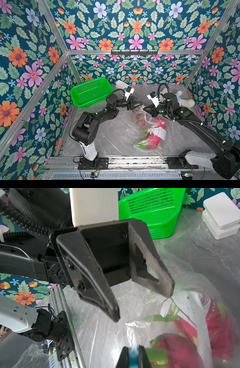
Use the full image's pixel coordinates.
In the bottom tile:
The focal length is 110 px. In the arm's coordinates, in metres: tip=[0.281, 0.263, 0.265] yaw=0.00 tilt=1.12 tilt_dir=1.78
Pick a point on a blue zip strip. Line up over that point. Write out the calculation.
Blue zip strip: at (133, 364)
Going straight down, the gripper lands at: (170, 367)
Gap right in the picture ≈ 0.009 m (as if seen from straight overhead; perspective puts the point's pixel left of the landing spot)
Gap up in the picture ≈ -0.009 m (as if seen from straight overhead; perspective puts the point's pixel above the landing spot)
Picture right, in the arm's axes = (cos(yaw), sin(yaw)) = (cos(0.00), sin(0.00)) = (1.000, 0.000)
Picture up, in the arm's axes = (-sin(yaw), cos(yaw)) = (0.000, 1.000)
Move = gap right × picture right + gap up × picture up = 0.009 × (1.000, 0.000) + (-0.009) × (0.000, 1.000) = (0.009, -0.009) m
Goal = tip + move = (0.281, 0.263) + (0.009, -0.009) = (0.290, 0.254) m
Distance to move = √(0.009² + (-0.009)²) = 0.013 m
Already lined up (within 0.02 m)? 0.013 < 0.02, so yes
